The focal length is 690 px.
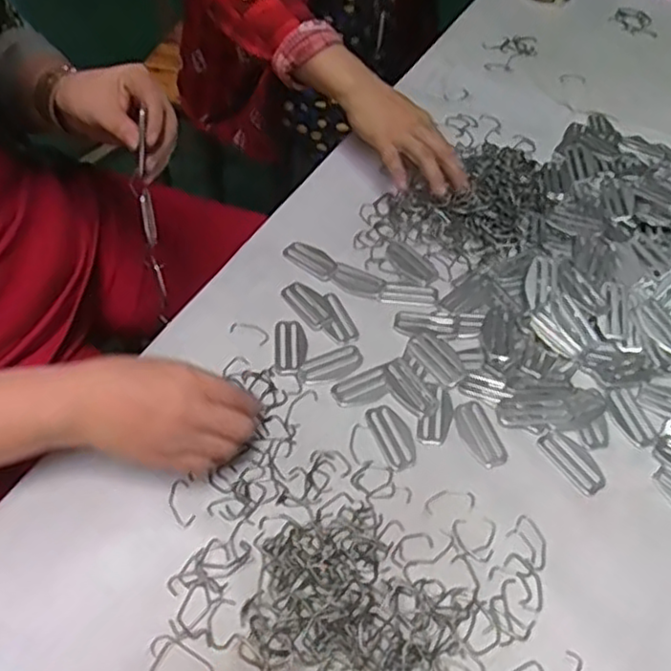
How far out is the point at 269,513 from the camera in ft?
1.701

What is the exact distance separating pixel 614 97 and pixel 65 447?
2.681ft

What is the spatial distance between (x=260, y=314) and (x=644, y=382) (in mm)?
347

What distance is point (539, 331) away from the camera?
630 millimetres

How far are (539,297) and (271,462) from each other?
29.0cm

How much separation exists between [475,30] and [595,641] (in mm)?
843

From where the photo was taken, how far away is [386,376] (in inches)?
23.64

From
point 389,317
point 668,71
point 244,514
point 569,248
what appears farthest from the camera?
point 668,71

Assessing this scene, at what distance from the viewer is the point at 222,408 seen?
0.481 meters

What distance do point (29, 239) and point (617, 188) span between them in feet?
2.000

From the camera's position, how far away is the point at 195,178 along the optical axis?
1.548 meters

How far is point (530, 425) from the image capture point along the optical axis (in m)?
0.574

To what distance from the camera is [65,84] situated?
23.71 inches

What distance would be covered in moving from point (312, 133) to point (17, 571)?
0.773 meters

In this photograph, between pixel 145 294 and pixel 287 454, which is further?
pixel 145 294

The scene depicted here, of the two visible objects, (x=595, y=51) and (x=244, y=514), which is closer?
(x=244, y=514)

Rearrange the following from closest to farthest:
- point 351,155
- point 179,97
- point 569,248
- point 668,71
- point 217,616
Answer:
point 217,616
point 569,248
point 351,155
point 668,71
point 179,97

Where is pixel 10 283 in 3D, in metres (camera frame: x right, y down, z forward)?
(-0.294, -0.047, 0.624)

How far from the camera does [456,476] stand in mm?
543

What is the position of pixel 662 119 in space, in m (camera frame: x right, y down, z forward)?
(0.422, -0.278, 0.891)

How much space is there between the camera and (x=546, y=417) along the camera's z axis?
22.79 inches

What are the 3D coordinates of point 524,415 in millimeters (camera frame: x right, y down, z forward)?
(158, 67, 579)

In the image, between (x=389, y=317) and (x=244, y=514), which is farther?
(x=389, y=317)
